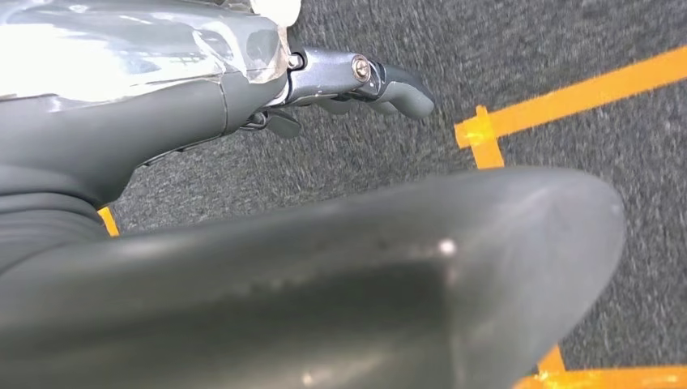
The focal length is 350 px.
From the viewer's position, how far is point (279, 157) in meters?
0.671

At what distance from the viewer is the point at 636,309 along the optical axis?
0.513 metres

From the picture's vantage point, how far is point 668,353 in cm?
51.0

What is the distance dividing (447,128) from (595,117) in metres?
0.202

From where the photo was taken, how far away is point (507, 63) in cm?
50.9

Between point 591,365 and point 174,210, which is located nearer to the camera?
point 591,365

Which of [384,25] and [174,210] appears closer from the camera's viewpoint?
[384,25]

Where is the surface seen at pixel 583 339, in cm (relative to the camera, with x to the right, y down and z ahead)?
(37.8, 22.4, 54.7)

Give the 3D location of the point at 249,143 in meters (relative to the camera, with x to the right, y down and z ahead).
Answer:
(-0.187, -0.106, 0.688)

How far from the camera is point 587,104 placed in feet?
1.591

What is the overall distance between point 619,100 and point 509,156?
0.506 feet

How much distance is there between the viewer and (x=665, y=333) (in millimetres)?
507

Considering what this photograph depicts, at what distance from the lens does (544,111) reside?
0.505m

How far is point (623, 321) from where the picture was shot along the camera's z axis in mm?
522

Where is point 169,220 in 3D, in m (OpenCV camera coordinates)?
(-0.405, 0.053, 0.804)

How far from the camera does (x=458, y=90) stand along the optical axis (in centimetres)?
54.0

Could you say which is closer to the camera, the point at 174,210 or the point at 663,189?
the point at 663,189

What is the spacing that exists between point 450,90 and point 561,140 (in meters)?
0.178

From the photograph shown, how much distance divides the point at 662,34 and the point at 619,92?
3.09 inches

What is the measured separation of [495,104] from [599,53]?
143 millimetres

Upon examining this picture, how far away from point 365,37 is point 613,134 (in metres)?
0.393
